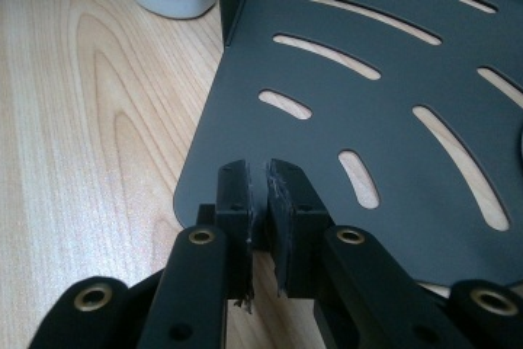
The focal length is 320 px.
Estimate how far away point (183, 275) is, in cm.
5.9
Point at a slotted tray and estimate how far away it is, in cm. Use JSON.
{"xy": [426, 221], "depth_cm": 10.7}
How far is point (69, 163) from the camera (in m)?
0.132
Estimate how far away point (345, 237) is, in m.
0.070
